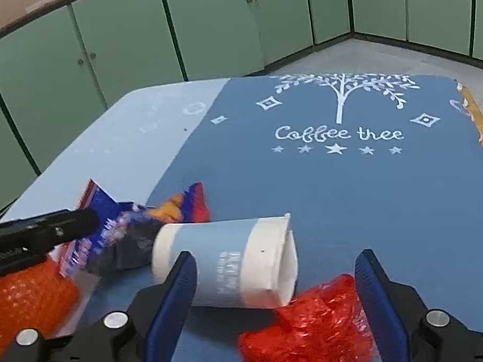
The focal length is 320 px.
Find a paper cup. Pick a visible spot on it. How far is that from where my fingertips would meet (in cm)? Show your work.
Where the fingertips would meet: pixel (279, 261), depth ≈ 12.9 cm
Paper cup: pixel (248, 265), depth ≈ 15.0 cm
Ahead = object depth − fingertip depth = 15.0 − 12.9 = 2.1 cm
Right of the fingertips ≈ -1.5 cm
Down from the fingertips ≈ 0.8 cm
Distance = √(ahead² + right² + down²) = √(2.1² + (-1.5)² + 0.8²) = 2.7 cm
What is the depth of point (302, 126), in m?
0.345
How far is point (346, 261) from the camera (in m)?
0.206
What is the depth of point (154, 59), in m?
1.397
